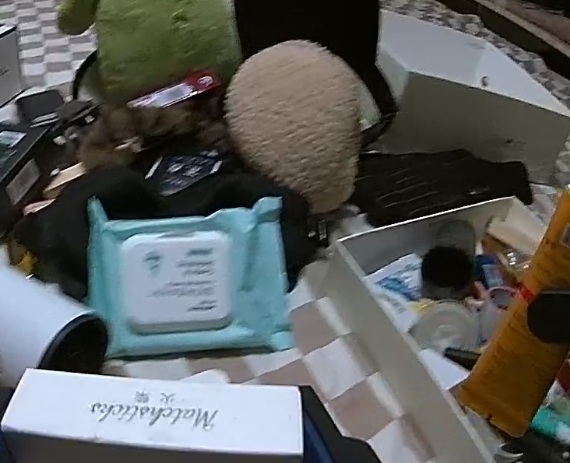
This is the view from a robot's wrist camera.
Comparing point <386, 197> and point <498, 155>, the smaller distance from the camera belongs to point <386, 197>.
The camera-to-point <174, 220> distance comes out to 31 cm.
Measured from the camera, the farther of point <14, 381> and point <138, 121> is point <138, 121>.
